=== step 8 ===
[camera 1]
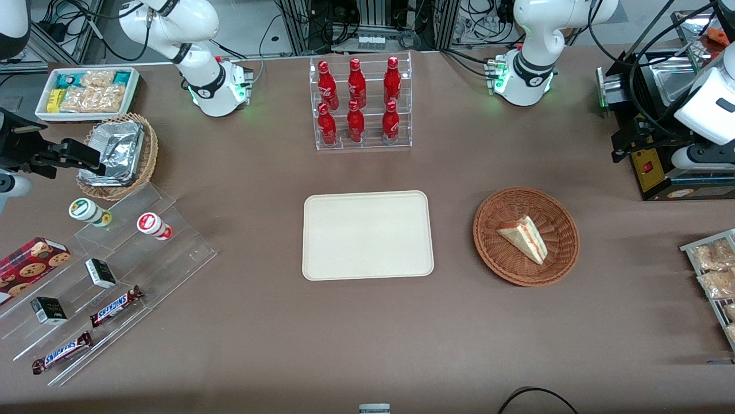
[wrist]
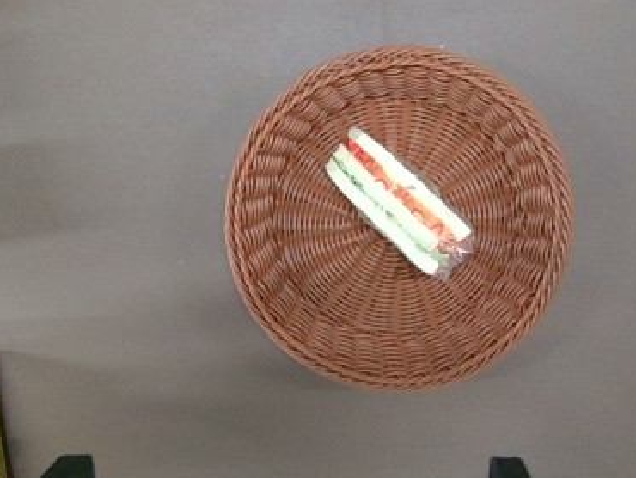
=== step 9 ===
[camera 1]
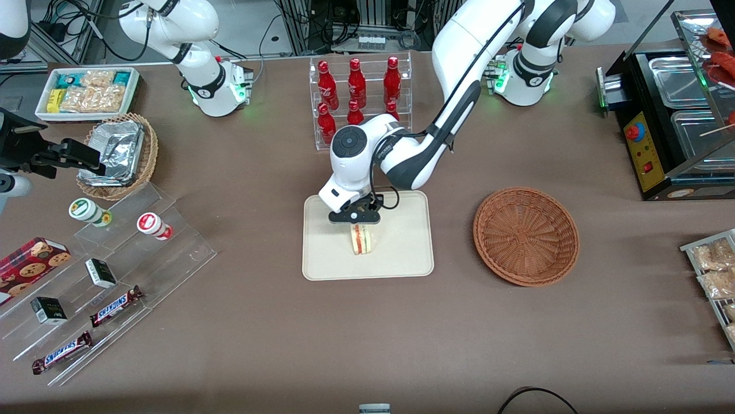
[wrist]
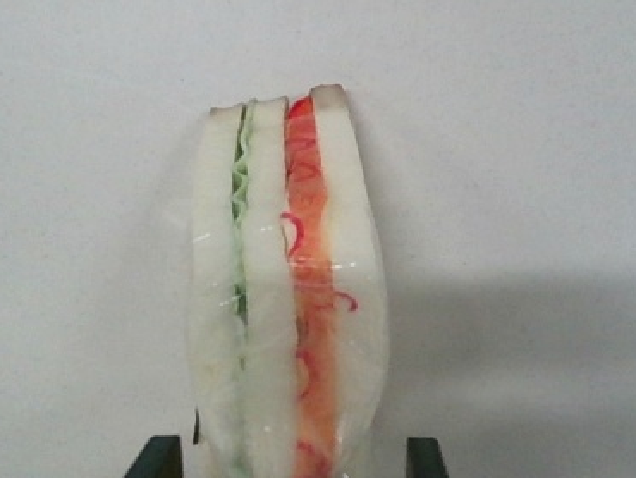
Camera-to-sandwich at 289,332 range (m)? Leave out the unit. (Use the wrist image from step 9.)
0.159
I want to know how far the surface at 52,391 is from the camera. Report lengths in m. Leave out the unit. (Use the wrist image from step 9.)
0.240
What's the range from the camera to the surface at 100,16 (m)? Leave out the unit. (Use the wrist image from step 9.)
0.227
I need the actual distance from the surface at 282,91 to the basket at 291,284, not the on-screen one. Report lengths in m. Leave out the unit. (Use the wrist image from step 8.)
0.173
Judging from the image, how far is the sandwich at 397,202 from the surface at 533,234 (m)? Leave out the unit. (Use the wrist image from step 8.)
0.141
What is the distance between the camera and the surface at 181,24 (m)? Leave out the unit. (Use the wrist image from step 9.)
0.226
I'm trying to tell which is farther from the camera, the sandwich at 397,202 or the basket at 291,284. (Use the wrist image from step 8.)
basket
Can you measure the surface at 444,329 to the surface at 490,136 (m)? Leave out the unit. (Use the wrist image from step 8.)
0.178
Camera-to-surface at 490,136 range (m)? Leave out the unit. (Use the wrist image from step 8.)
0.578
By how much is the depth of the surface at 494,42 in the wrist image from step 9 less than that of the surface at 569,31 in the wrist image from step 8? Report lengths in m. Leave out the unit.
0.354
